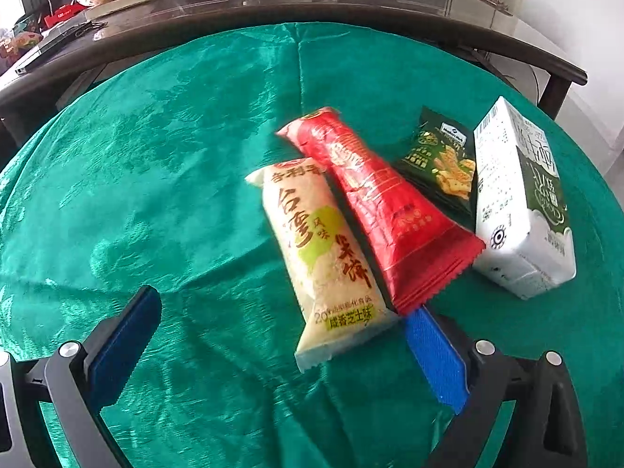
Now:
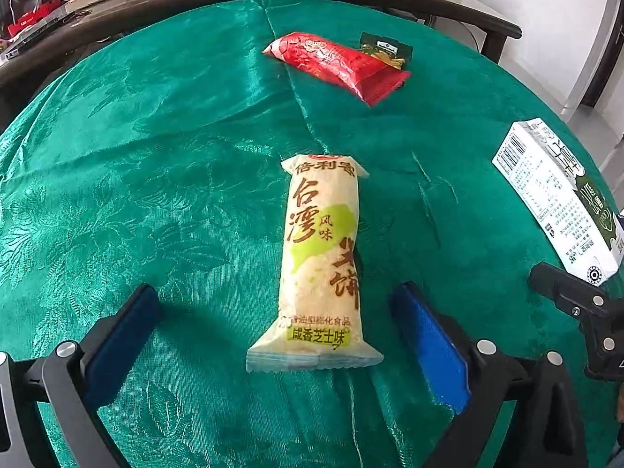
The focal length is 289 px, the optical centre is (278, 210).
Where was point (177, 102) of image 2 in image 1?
[152, 216]
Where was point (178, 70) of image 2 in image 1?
[167, 147]
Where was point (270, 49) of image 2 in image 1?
[287, 131]
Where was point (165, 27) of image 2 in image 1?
[176, 59]
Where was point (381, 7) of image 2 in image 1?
[436, 42]
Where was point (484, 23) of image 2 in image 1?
[551, 67]
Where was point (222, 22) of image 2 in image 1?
[242, 59]
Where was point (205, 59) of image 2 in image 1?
[204, 130]
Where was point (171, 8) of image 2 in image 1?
[189, 30]
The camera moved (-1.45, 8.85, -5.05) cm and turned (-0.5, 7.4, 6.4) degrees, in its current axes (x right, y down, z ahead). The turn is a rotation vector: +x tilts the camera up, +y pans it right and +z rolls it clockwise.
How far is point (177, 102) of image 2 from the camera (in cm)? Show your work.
Match in image 1: (152, 216)
Lens distortion: too large to triangulate
Estimated depth ≈ 18.9 cm
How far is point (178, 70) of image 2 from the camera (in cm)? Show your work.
Match in image 1: (167, 147)
Lens distortion: too large to triangulate
Estimated depth ≈ 22.1 cm
